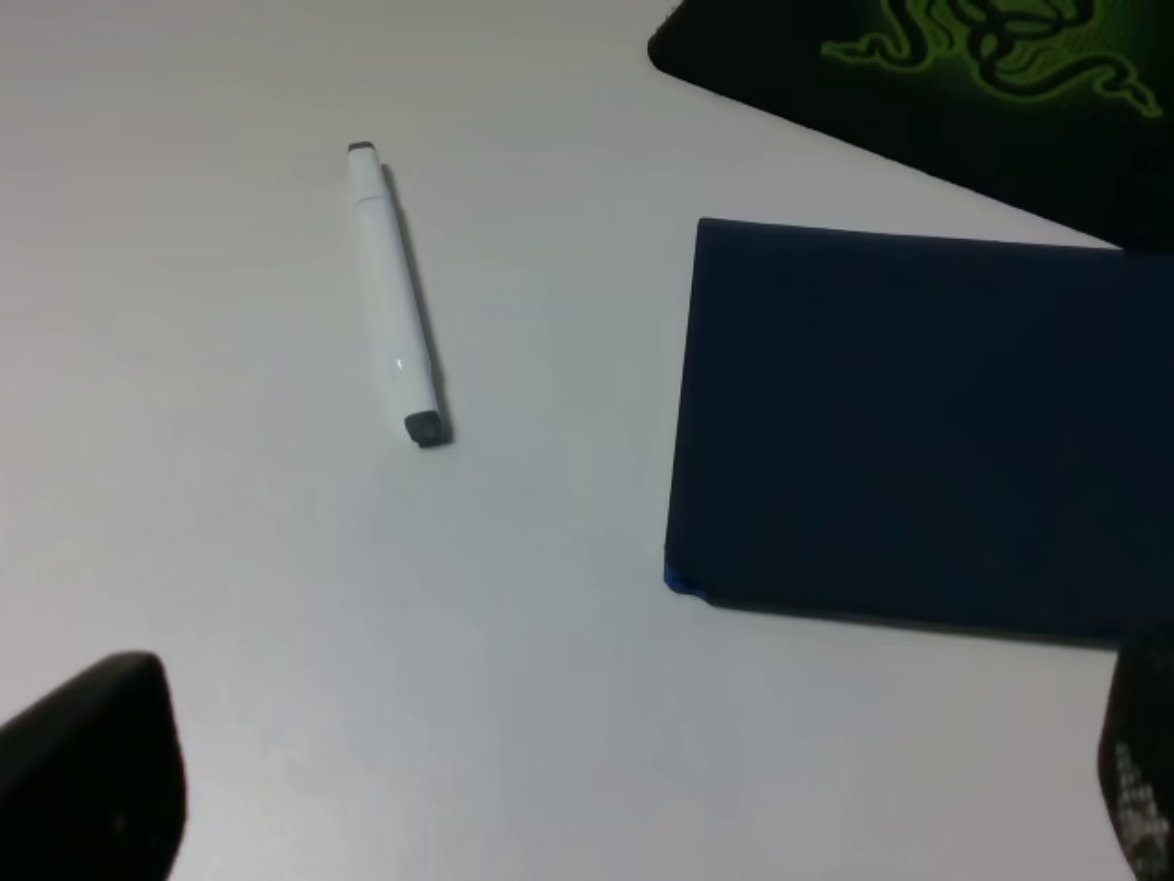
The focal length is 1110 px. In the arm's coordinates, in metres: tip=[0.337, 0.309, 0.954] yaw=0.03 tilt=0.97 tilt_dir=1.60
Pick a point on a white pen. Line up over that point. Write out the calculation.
White pen: pixel (398, 296)
Going straight down, the gripper lands: below the picture
Gap right in the picture: about -0.076 m
Gap up in the picture: about 0.238 m
Picture right, in the arm's axes = (cos(yaw), sin(yaw)) = (cos(0.03), sin(0.03)) = (1.000, 0.030)
Picture up, in the arm's axes = (-sin(yaw), cos(yaw)) = (-0.030, 1.000)
Move = gap right * picture right + gap up * picture up = -0.076 * (1.000, 0.030) + 0.238 * (-0.030, 1.000) = (-0.083, 0.236) m
Target = tip + move = (0.337, 0.309) + (-0.083, 0.236) = (0.254, 0.545) m
Length of the move = sqrt((-0.083)^2 + 0.236^2) = 0.250 m
Already lined up (within 0.02 m)? 0.250 >= 0.02, so no
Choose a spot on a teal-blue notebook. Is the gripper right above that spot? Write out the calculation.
Teal-blue notebook: pixel (918, 423)
Going straight down, the gripper lands: below the picture
Gap right in the picture: about 0.113 m
Gap up in the picture: about 0.180 m
Picture right, in the arm's axes = (cos(yaw), sin(yaw)) = (cos(0.03), sin(0.03)) = (1.000, 0.030)
Picture up, in the arm's axes = (-sin(yaw), cos(yaw)) = (-0.030, 1.000)
Move = gap right * picture right + gap up * picture up = 0.113 * (1.000, 0.030) + 0.180 * (-0.030, 1.000) = (0.108, 0.183) m
Target = tip + move = (0.337, 0.309) + (0.108, 0.183) = (0.445, 0.492) m
Length of the move = sqrt(0.108^2 + 0.183^2) = 0.212 m
Lined up (within 0.02 m)? 0.212 >= 0.02, so no
